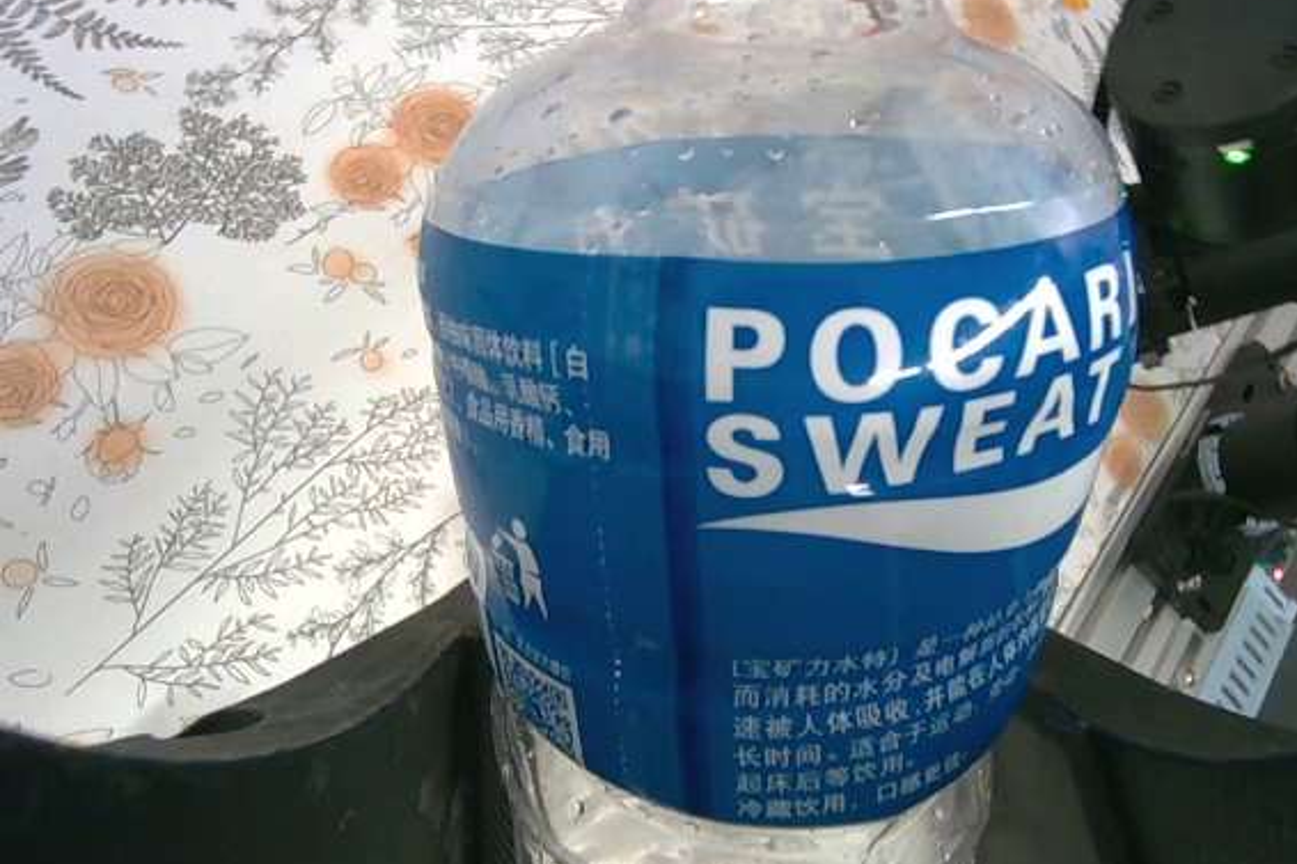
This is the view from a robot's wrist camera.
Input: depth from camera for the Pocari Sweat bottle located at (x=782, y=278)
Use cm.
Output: 6.0cm
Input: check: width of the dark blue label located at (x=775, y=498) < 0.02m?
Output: no
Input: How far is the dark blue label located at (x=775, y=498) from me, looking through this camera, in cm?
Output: 6.4cm
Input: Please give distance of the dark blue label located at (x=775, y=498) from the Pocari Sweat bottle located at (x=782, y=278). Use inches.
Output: 0.6in
